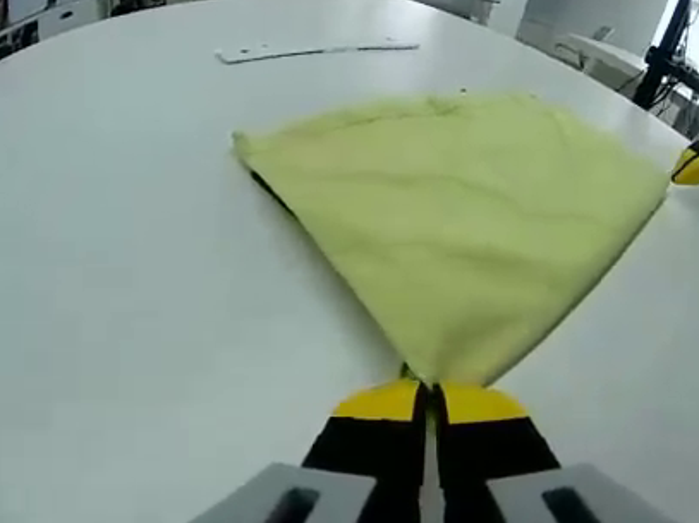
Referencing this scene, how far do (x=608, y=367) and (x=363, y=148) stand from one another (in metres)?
0.202

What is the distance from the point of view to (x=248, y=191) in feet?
0.670

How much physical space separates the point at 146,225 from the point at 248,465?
13.5cm

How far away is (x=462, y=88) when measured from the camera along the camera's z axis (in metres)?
0.366

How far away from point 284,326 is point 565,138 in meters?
0.314

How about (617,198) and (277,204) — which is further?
(617,198)

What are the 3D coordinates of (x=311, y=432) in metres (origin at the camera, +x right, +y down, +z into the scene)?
(-0.016, 0.061, 0.120)

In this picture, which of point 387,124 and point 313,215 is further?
point 387,124

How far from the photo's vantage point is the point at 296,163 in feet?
0.718

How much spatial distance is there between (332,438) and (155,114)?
0.295 meters

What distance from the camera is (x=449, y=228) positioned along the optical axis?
17.8 cm

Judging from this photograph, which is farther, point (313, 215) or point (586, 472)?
point (313, 215)

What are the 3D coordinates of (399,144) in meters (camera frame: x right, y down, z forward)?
(0.034, -0.082, 0.245)

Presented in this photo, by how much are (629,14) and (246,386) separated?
525.2 centimetres

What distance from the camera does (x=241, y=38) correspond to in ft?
1.395

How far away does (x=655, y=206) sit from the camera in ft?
0.797

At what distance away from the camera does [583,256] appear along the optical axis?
0.185m

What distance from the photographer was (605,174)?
0.260 metres

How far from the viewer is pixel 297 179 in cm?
20.6

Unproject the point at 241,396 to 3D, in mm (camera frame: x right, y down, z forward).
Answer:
(-42, 51, 126)

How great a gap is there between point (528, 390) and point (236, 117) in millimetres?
271

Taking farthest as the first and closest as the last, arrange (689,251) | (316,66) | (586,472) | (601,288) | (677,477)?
(316,66)
(689,251)
(601,288)
(677,477)
(586,472)

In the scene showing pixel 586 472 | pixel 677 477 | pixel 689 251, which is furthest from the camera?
pixel 689 251
